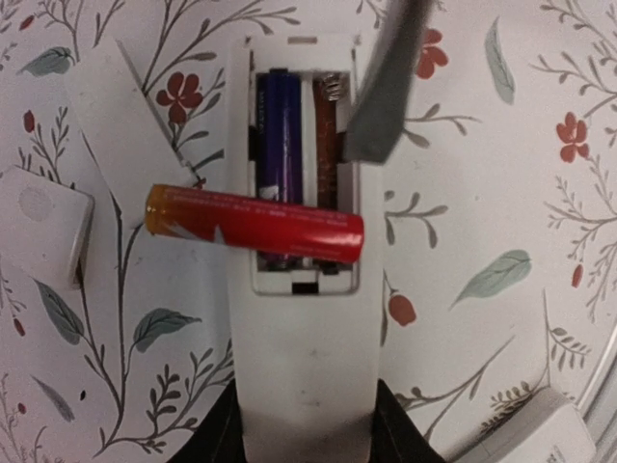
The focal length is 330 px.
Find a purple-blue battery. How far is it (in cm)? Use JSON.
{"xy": [280, 100], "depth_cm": 7.1}
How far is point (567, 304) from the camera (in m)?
0.091
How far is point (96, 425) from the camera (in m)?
0.099
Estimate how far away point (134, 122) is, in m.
0.086
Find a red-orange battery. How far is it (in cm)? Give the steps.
Location: (262, 226)
Edge pixels: (147, 207), (363, 241)
Size in the image = √((363 − 147)² + (241 − 207)²) = 219 px
Actual size ≈ 4.4 cm
Depth = focal length × actual size / size in the image = 330 × 4.4 / 219 = 6.6 cm
